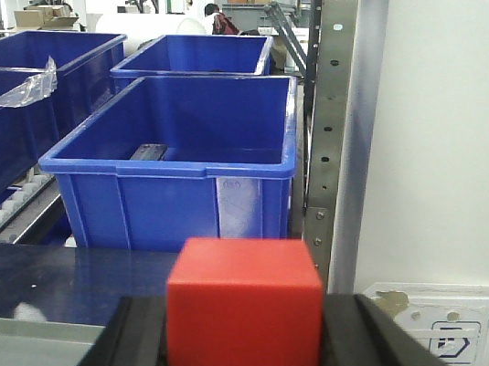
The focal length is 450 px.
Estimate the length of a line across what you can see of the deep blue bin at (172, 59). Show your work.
Actual size ≈ 40.5 cm
Edge pixels: (116, 66), (270, 49)
Size in the image = √((270 − 116)² + (66 − 49)²) = 155 px
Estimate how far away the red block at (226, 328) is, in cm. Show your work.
Actual size ≈ 3.1 cm
Edge pixels: (167, 326), (319, 332)
Size in the image = √((319 − 167)² + (332 − 326)²) = 152 px
Distance from the camera = focal length × actual size / size in the image = 450 × 3.1 / 152 = 9.2 cm
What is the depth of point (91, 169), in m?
0.605
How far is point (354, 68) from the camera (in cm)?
87.2
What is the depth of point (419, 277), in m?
0.855
